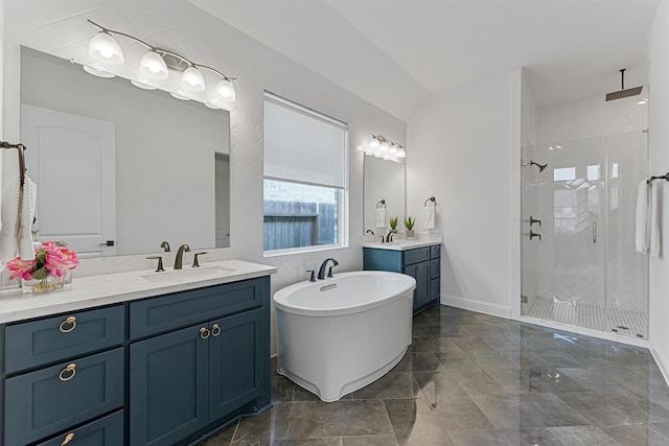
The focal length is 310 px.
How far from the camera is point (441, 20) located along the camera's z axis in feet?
8.67

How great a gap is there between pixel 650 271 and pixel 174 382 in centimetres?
393

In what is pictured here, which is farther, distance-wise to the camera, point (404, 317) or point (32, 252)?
point (404, 317)

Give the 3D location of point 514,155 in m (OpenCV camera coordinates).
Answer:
(2.05, -0.77, 3.49)

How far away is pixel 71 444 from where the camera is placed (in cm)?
118

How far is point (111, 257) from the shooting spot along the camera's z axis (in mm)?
1759

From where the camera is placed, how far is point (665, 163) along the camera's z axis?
2.30m

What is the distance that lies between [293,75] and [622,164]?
3562mm

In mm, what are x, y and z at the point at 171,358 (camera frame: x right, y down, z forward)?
(-770, 644, 1454)

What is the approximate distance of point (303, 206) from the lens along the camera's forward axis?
3.09 m

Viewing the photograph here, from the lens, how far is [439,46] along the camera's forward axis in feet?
9.99

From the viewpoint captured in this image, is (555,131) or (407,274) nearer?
(407,274)

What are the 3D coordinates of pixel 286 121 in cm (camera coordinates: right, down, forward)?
(-44, -94, 284)

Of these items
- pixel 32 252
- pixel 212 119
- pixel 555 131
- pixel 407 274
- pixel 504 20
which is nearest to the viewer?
pixel 32 252

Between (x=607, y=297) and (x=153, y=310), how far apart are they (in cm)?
438

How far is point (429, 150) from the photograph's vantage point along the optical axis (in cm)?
420

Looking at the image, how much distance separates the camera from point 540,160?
3.73 metres

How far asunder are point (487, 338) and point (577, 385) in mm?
873

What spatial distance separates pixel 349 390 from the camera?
208 centimetres

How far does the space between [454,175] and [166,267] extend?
11.3 feet

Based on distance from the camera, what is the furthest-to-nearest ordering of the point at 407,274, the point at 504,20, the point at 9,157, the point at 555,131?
the point at 555,131 → the point at 407,274 → the point at 504,20 → the point at 9,157

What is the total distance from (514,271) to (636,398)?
1.65 metres

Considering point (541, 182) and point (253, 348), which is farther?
point (541, 182)
